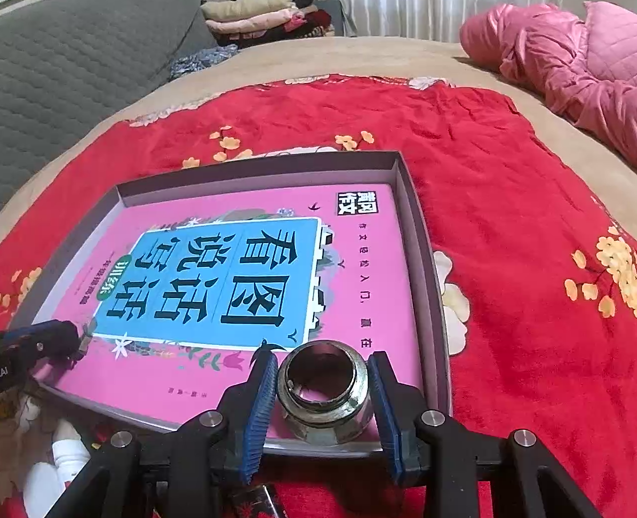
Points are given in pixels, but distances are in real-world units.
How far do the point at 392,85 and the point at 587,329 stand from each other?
488mm

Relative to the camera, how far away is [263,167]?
0.27 m

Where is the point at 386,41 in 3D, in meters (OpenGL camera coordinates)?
(0.291, 0.972, -1.099)

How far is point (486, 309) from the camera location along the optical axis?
16.4 centimetres

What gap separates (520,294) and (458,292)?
0.04 m

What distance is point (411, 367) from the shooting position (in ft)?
0.46

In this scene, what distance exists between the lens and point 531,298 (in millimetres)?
163

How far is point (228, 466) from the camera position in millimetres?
58

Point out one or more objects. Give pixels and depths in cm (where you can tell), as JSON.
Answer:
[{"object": "shallow grey box", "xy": [256, 164], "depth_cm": 26.8}, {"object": "pink quilted jacket", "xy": [631, 96]}, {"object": "white bottle", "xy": [61, 457]}, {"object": "metal ring fitting", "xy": [330, 419]}, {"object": "pink book", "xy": [371, 256], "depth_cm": 19.8}]

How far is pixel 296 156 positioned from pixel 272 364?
19.9cm

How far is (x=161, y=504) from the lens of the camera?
0.293 ft

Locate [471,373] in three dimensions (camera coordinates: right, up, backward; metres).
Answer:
(0.080, -0.059, -0.140)

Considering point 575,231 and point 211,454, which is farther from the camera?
point 575,231

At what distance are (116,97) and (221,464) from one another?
1175 millimetres

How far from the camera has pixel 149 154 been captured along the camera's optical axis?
396mm

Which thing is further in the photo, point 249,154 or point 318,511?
point 249,154

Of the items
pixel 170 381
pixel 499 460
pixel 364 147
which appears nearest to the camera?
pixel 499 460

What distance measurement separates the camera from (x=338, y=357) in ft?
0.38
